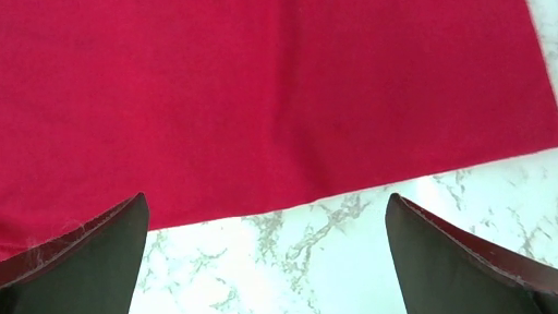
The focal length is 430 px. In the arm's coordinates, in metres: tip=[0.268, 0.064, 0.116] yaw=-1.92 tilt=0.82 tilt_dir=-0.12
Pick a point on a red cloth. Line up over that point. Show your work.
Red cloth: pixel (215, 49)
Where the gripper would land: (307, 171)
Gap right in the image ≈ -0.055 m
Gap up in the image ≈ 0.072 m
Image right, in the arm's axes = (cos(yaw), sin(yaw)) = (cos(-1.92), sin(-1.92)) = (-0.342, -0.940)
Image up, in the arm's axes = (-sin(yaw), cos(yaw)) = (0.940, -0.342)
Move = gap right × image right + gap up × image up = -0.055 × (-0.342, -0.940) + 0.072 × (0.940, -0.342) = (0.086, 0.027) m
Target = tip + move = (0.268, 0.064) + (0.086, 0.027) = (0.354, 0.091) m
Distance to move = √(0.086² + 0.027²) = 0.090 m
Lined up before the move (within 0.02 m)? 0.090 ≥ 0.02, so no
